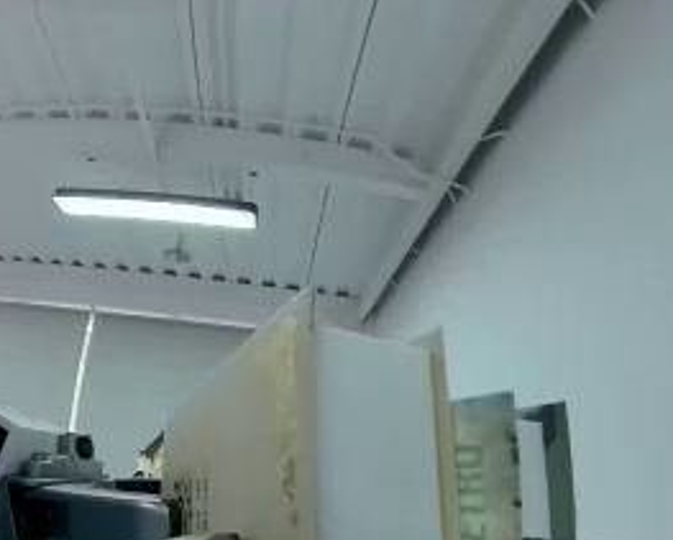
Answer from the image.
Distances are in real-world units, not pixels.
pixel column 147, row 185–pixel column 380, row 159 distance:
1.52 meters.
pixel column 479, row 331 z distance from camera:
1.59 meters.
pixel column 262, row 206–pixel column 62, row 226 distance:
1.78 meters.
